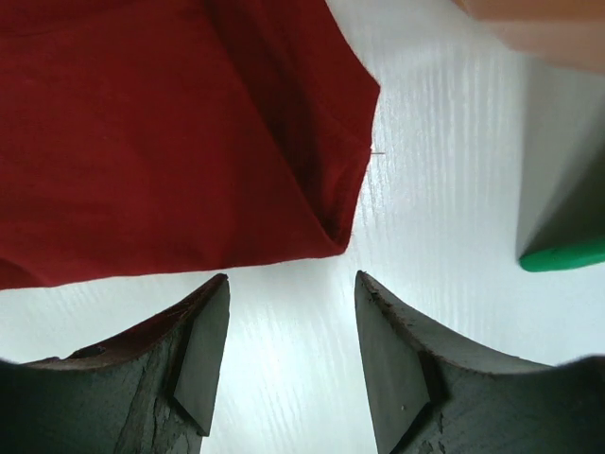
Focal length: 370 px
So how much further back is the surface at (40, 339) than the surface at (214, 30), then?

Just about 47 millimetres.

Tell me the distance between the surface at (162, 123) and the surface at (147, 423).

Straight line: 100 millimetres.

what is distance of the surface at (104, 327) to the camera

It's about 170 millimetres away.

Give the 3D distance separating the surface at (104, 327) and the surface at (214, 30).

Estimated: 137 millimetres.

How far is the surface at (31, 318) from me, looking through this camera?

Roughly 162 millimetres from the viewpoint.

